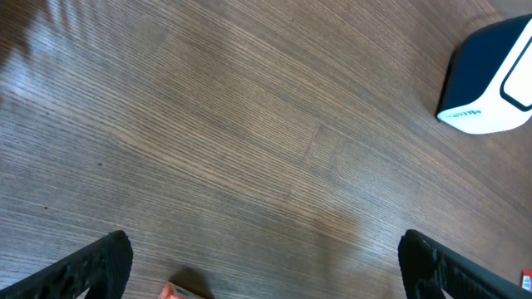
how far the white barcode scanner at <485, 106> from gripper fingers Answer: 32.3 cm
